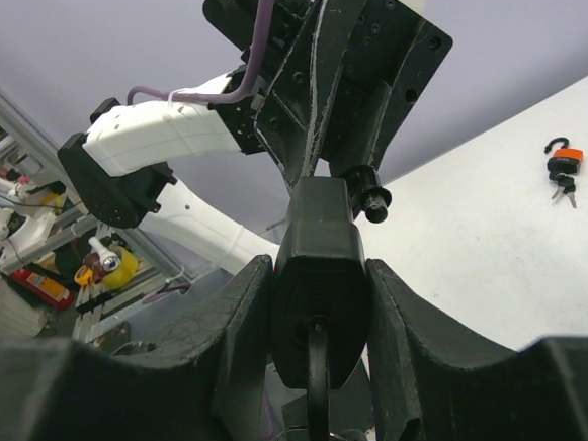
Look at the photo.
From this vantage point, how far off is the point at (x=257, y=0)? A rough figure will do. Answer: 29 centimeters
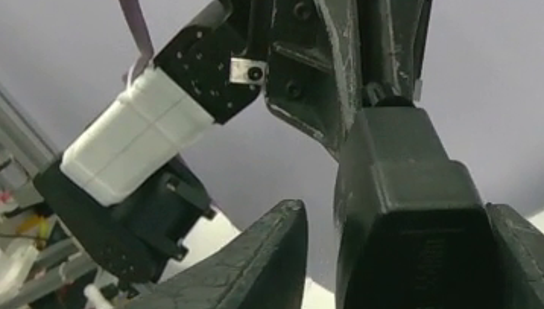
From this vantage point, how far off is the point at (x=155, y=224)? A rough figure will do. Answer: 57 centimeters
